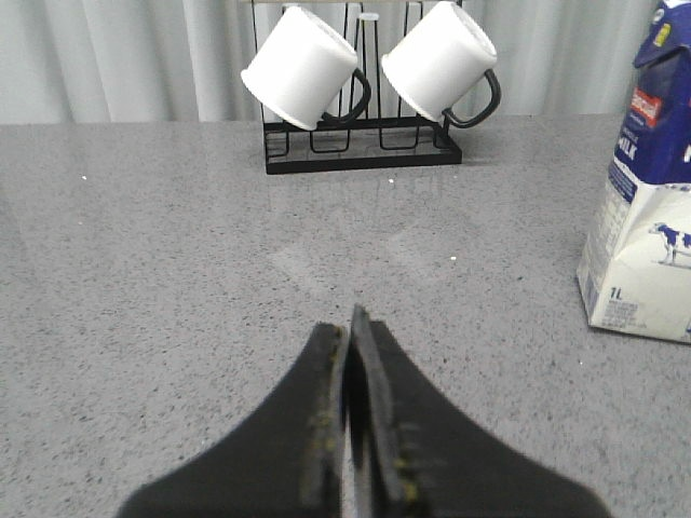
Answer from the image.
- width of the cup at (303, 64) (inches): 4.8
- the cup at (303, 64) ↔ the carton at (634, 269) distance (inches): 12.8
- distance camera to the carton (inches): 13.1
